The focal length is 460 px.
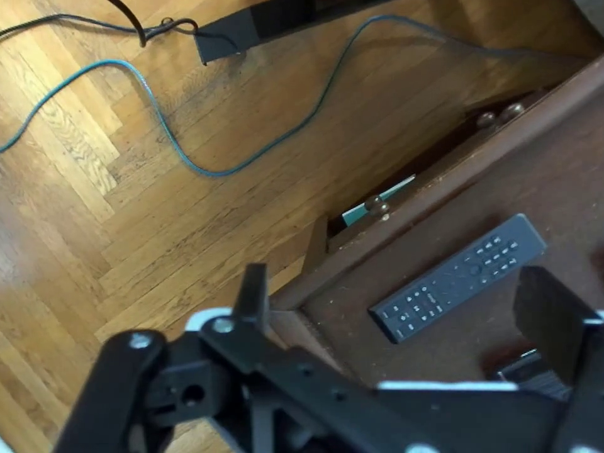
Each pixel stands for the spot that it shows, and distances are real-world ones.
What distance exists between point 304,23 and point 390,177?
398mm

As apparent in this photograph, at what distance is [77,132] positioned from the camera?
114.7cm

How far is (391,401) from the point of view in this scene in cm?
8.7

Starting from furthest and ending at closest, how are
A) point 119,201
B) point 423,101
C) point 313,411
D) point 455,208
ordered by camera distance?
point 119,201 → point 423,101 → point 455,208 → point 313,411

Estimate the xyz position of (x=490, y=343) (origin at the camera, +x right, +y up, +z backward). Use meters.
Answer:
(0.198, -0.123, -0.485)

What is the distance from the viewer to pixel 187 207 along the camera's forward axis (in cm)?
115.9

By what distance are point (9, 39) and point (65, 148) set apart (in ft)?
0.93

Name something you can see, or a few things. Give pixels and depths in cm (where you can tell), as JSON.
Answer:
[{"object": "slim black remote", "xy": [457, 279], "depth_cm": 45.4}, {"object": "drawer knobs", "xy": [378, 206]}]

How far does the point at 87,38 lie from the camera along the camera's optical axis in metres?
1.11

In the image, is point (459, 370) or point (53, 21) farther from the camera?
point (53, 21)

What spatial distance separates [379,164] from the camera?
3.649ft

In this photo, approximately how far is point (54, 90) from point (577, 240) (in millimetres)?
1161

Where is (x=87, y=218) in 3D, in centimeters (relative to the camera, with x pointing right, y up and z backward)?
(-54.8, 2.0, -118.3)

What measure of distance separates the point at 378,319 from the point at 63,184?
997 mm

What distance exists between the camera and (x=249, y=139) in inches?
44.15

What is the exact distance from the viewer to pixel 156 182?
115.4cm

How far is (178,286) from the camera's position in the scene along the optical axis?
47.15 inches

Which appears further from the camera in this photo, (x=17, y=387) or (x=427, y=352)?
(x=17, y=387)
